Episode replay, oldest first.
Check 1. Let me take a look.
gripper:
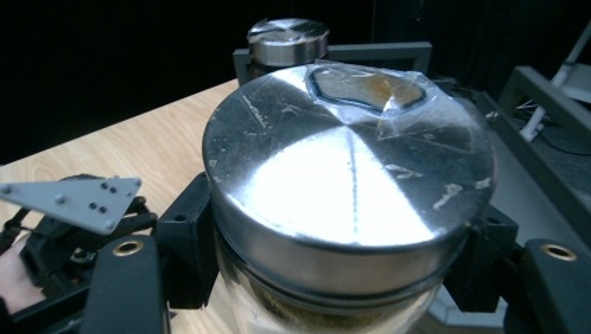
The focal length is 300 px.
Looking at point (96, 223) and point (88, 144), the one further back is point (88, 144).
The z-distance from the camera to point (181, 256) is 2.8 inches.
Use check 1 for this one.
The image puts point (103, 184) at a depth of 8.2 inches.
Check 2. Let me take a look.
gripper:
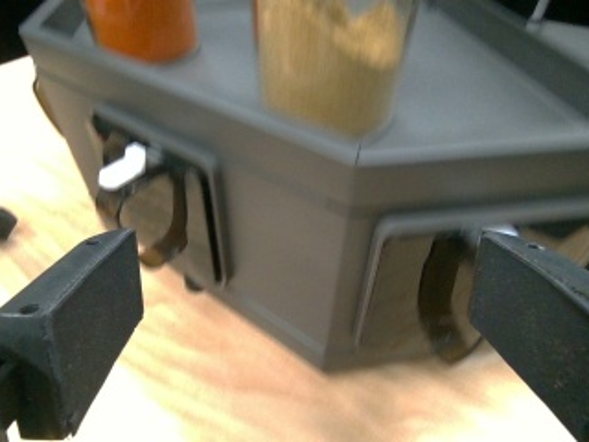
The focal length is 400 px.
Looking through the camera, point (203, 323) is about 5.9 inches away.
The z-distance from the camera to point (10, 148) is 12.0 inches.
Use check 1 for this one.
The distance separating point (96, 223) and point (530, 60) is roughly 90.0 inches.
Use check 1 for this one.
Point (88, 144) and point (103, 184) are 12.0 inches apart.
